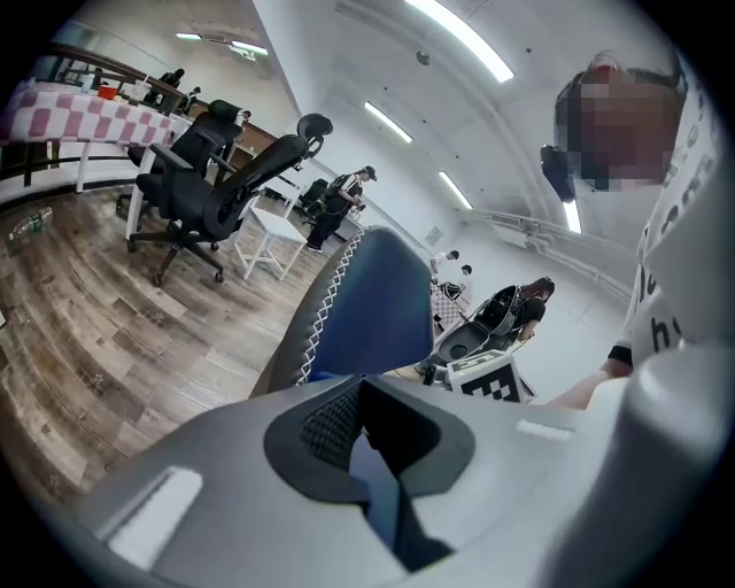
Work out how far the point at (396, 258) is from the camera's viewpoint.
9in or so.

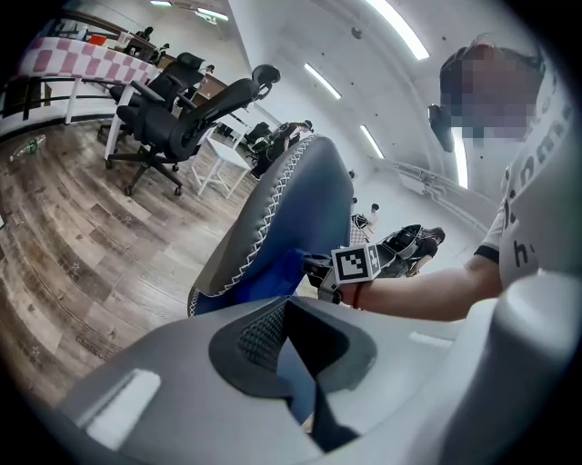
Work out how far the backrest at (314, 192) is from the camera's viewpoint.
9in or so.

